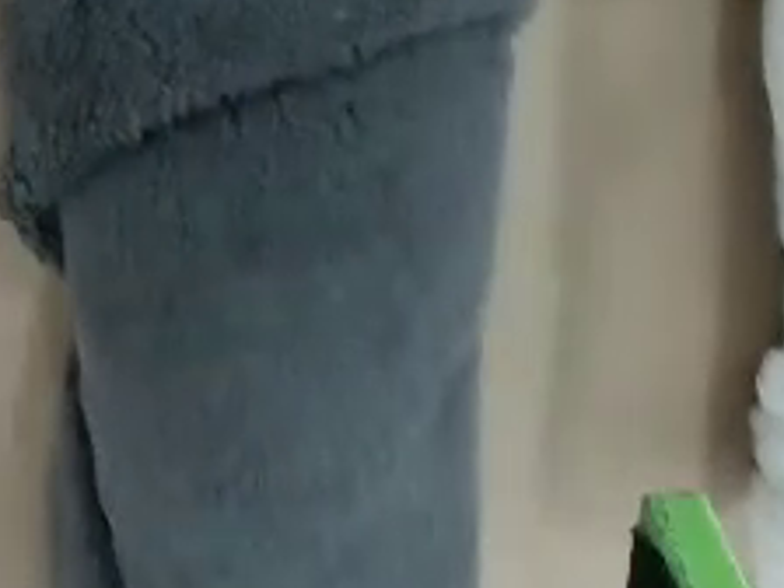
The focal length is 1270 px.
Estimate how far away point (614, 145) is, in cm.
27.6
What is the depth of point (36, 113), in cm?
18.2
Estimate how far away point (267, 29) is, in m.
0.161
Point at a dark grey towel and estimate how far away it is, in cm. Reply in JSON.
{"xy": [260, 267], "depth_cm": 17.5}
